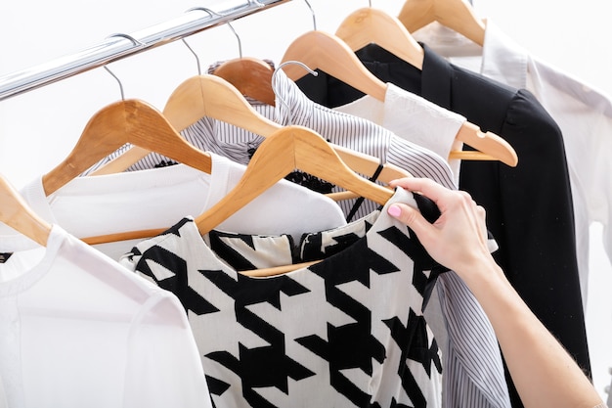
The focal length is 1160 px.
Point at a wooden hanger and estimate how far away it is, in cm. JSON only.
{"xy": [239, 115], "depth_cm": 160.8}
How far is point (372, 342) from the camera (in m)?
1.504
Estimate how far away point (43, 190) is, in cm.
150.0
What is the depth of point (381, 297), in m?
1.495
